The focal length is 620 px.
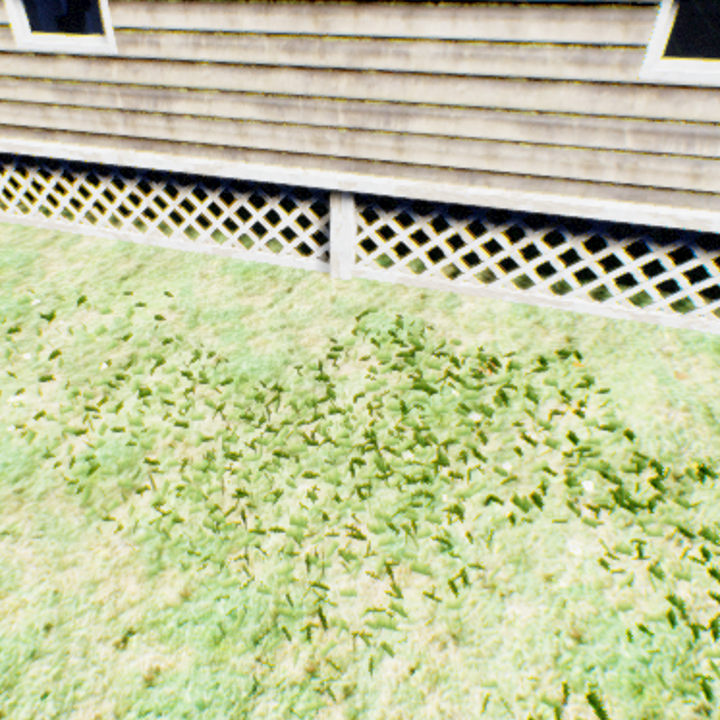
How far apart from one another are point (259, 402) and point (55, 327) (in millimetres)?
2152

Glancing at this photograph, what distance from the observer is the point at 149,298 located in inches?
219

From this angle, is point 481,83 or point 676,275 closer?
point 481,83

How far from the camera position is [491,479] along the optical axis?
4265mm

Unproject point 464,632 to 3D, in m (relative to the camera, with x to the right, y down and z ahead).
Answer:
(0.52, 1.43, 3.52)

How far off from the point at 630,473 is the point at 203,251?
4.20 m

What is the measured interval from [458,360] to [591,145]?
181 centimetres

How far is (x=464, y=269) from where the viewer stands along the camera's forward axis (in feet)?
18.5

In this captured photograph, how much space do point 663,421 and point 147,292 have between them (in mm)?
4330

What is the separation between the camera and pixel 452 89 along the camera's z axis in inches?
179

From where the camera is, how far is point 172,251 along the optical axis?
6163mm

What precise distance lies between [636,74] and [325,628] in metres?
3.96

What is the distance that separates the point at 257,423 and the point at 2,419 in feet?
6.41

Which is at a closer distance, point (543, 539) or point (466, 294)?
point (543, 539)

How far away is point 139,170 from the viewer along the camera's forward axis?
5703 mm

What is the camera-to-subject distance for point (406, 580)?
12.2 ft

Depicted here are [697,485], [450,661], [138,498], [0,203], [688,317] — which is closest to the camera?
[450,661]

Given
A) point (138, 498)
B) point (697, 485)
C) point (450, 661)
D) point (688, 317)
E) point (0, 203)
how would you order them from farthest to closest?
point (0, 203) → point (688, 317) → point (697, 485) → point (138, 498) → point (450, 661)

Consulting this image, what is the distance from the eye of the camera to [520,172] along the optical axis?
4.85 metres

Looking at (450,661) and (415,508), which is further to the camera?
(415,508)

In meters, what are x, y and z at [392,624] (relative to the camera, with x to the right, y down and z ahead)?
(0.15, 1.39, 3.47)

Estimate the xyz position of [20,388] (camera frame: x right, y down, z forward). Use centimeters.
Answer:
(-268, 23, 455)

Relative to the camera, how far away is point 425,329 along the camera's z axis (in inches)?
212
